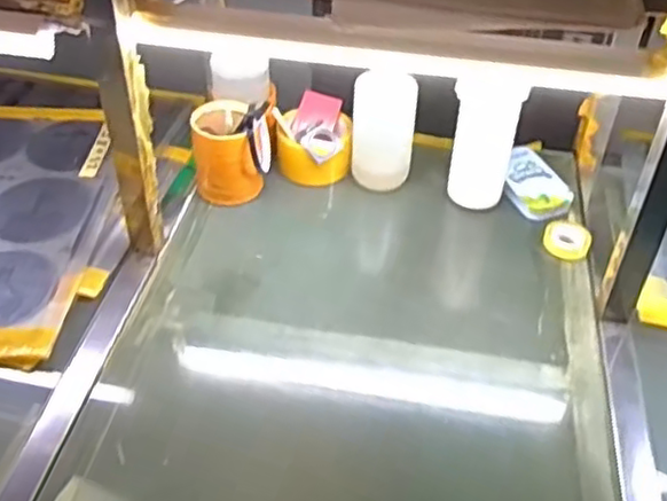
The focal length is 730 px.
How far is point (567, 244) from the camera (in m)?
0.856
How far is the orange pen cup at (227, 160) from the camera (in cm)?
89.2
